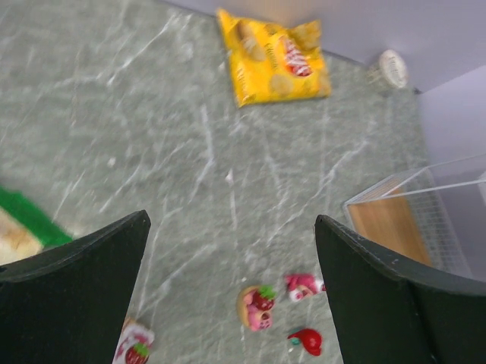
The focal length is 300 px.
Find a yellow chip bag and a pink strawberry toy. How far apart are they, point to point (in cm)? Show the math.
Yellow chip bag: pixel (277, 64), depth: about 54.5 cm
Pink strawberry toy: pixel (302, 286), depth: about 46.1 cm
Gap in the image plane: about 38.1 cm
Depth gap = 54.5 - 46.1 = 8.4 cm
Total distance = sqrt(gap in the image plane^2 + depth gap^2) = sqrt(38.1^2 + 8.4^2) = 39.0 cm
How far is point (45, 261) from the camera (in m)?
0.084
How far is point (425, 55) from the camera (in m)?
0.710
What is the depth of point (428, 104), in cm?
82.7
